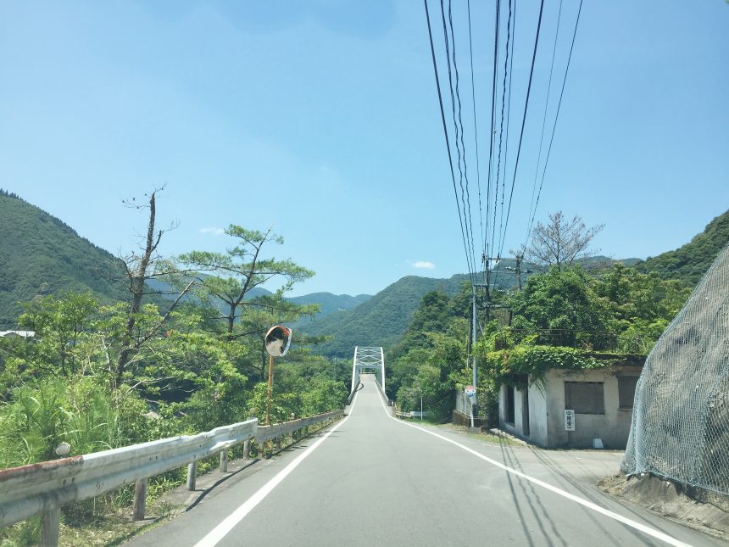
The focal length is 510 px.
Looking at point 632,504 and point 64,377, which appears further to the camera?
point 64,377

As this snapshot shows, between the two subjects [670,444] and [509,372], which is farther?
[509,372]

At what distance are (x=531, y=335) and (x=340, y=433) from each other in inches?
361

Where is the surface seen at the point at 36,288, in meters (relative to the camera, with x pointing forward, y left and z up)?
(44.69, 28.90, -1.35)

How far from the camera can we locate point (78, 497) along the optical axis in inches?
156

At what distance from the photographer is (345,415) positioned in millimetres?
59281

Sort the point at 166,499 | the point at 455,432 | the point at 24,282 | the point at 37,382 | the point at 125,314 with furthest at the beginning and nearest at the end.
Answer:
the point at 24,282
the point at 455,432
the point at 125,314
the point at 37,382
the point at 166,499

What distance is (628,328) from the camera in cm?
2252

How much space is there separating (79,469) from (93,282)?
49.7 metres

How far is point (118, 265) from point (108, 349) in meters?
2.84

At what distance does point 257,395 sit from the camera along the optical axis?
45.9 ft

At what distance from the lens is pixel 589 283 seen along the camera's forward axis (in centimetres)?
2839

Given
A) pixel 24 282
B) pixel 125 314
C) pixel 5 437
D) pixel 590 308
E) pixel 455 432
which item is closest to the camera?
pixel 5 437

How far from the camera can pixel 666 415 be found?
720 cm

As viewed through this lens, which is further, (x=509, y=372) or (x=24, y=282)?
(x=24, y=282)

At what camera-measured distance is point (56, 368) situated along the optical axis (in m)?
11.9

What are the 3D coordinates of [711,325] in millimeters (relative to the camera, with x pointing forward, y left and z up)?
(7129, -4884, -728)

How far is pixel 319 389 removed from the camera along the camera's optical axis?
51.5 metres

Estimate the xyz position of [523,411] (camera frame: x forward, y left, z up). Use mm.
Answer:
(22422, -7033, -6114)

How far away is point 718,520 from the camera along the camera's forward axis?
5.56 meters

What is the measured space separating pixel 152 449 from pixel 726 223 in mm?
58979

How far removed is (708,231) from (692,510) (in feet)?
191

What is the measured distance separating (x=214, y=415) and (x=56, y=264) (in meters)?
44.7
